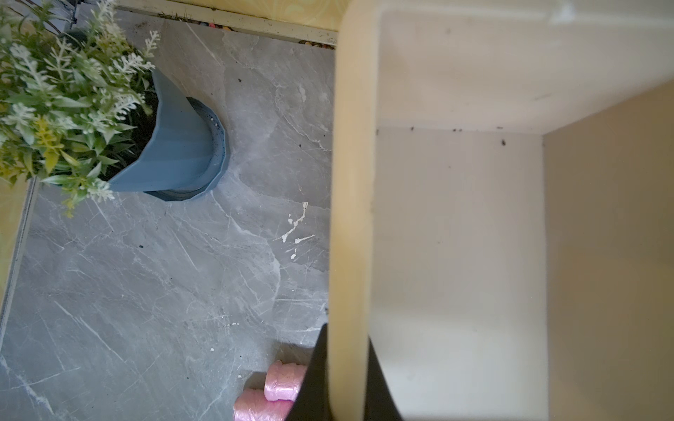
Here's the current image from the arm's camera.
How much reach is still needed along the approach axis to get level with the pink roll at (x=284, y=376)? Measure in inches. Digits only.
4.2
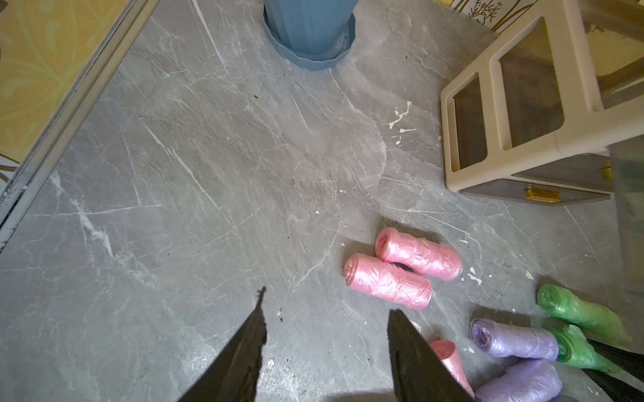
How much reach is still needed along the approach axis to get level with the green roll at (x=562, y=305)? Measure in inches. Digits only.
5.7
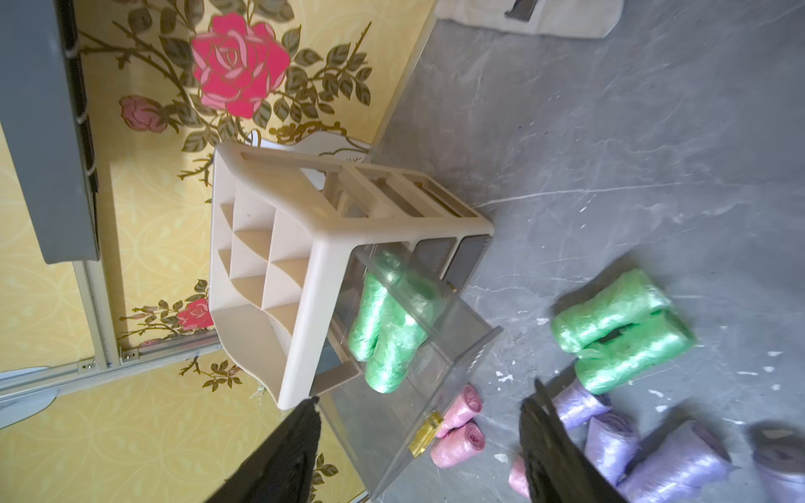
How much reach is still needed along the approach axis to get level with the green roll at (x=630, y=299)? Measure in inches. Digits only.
6.1
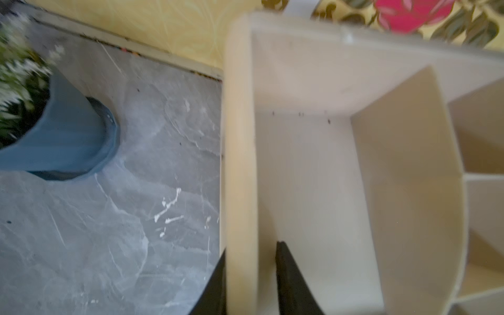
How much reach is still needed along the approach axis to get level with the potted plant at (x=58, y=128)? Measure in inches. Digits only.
5.0
